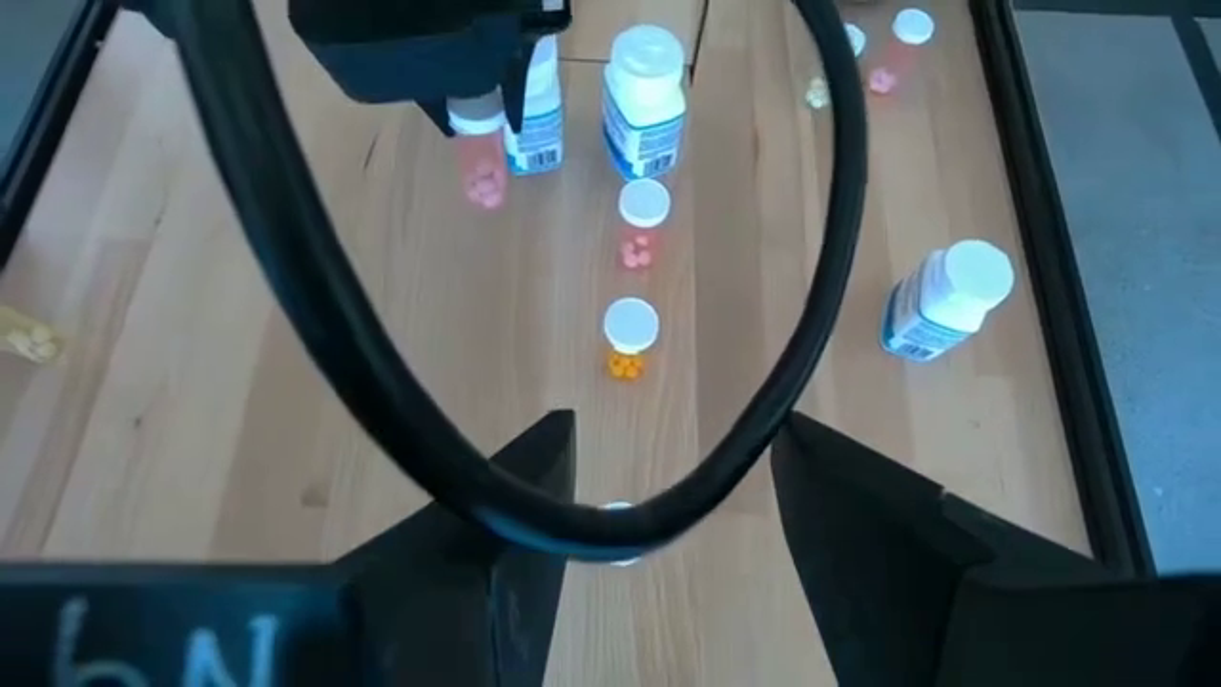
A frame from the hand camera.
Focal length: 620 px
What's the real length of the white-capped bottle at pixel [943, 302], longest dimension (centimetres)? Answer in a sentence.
Measured along its longest side, the white-capped bottle at pixel [943, 302] is about 9.0 centimetres.
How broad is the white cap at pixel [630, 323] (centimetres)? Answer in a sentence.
The white cap at pixel [630, 323] is roughly 2.7 centimetres across.
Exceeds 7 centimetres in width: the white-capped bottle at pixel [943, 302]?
no
